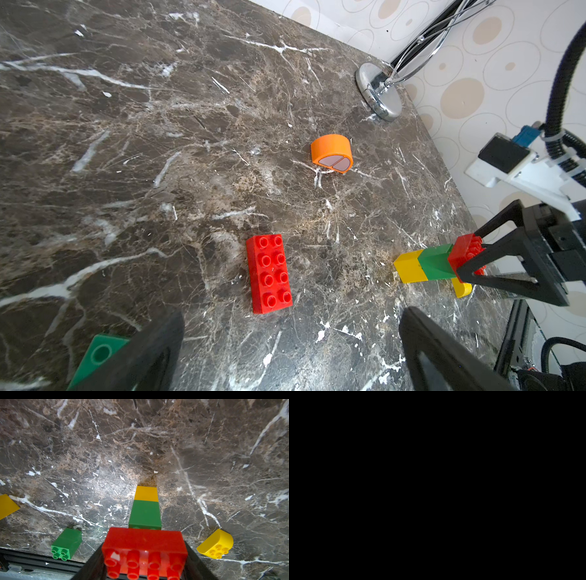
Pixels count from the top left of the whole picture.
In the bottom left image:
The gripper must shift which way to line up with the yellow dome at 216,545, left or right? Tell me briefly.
right
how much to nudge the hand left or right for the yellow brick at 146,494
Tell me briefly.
Approximately 2 mm right.
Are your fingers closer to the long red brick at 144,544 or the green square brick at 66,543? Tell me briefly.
closer: the long red brick
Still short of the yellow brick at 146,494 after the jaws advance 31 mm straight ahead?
yes
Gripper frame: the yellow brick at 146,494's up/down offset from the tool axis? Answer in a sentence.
Move 20 mm up.
